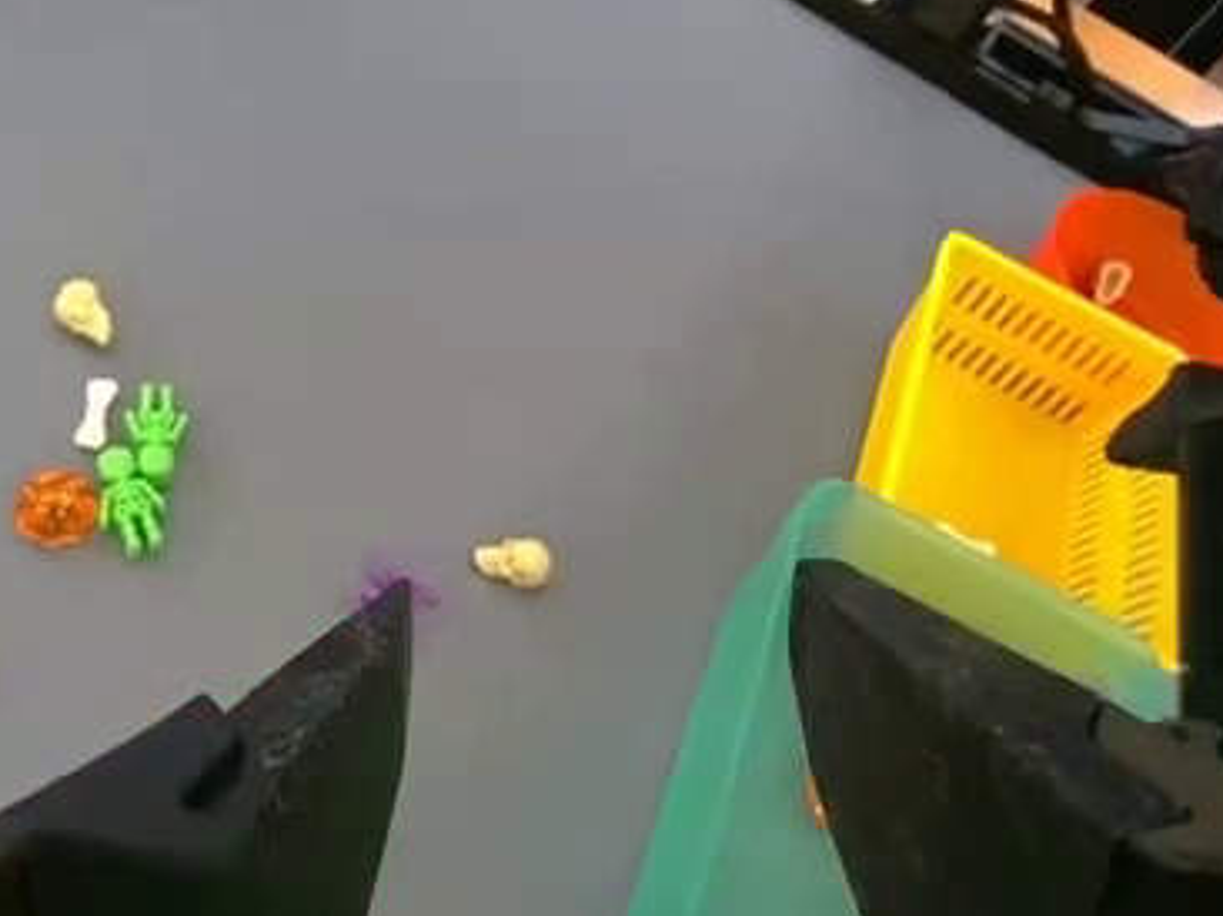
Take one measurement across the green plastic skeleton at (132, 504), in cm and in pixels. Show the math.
Actual size: about 3.4 cm
Opposite edges: (129, 448), (135, 555)
Size in the image = sqrt((135 - 129)^2 + (555 - 448)^2) = 107 px
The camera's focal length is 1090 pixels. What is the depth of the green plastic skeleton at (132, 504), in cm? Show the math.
Depth = focal length * actual size / size in the image = 1090 * 3.4 / 107 = 34.6 cm
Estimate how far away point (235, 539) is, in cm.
34.1
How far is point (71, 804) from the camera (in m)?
0.062
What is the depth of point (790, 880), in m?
0.329
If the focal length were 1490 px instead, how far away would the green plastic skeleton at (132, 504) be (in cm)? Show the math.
Depth = focal length * actual size / size in the image = 1490 * 3.4 / 107 = 47.3 cm
